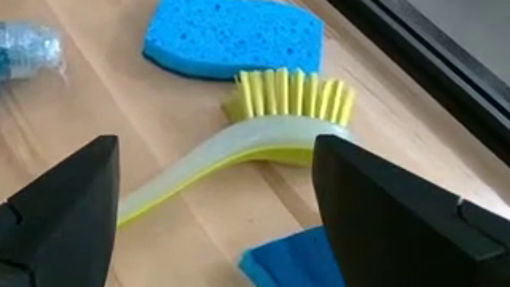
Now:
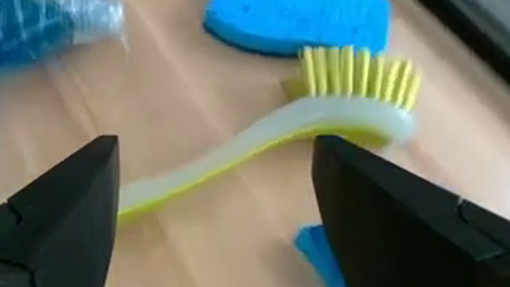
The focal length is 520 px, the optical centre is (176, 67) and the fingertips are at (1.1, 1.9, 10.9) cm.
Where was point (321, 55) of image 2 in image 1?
[257, 78]
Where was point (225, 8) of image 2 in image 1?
[164, 36]
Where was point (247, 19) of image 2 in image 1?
[186, 46]
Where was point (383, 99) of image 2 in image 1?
[318, 117]
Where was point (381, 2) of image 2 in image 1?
[315, 23]
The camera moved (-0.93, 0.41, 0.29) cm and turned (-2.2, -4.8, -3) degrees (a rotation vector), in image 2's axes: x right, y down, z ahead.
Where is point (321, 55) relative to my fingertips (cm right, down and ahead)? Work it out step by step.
Match in image 1: (257, 78)
Lens distortion: small
With the camera's turn undone = (257, 78) rotated by (2.2, 4.8, 3) degrees = (302, 63)
Shift in x = 302 − 321 = -19 px
Pixels from centre = 302 − 176 = 126 px
Depth = (focal length × move right − pixels from centre × move ahead) ÷ shift = (520 × (-0.93) − 126 × 0.29) ÷ (-19) = (-483.6 − 36.54) ÷ (-19) = -520.14 ÷ (-19) = 27.4 cm
Right of the camera = (x − centre x) × depth ÷ focal length = (321 − 176) × 27.4 ÷ 520 = 7.6 cm
Down from the camera = (y − centre y) × depth ÷ focal length = (55 − 67) × 27.4 ÷ 520 = -0.6 cm
From the fingertips = (right, down, depth) − fingertips = (7.6, -0.6, 27.4) − (1.1, 1.9, 10.9) = (6.5, -2.5, 16.5) cm
Would closing now pinch that exact spot? no
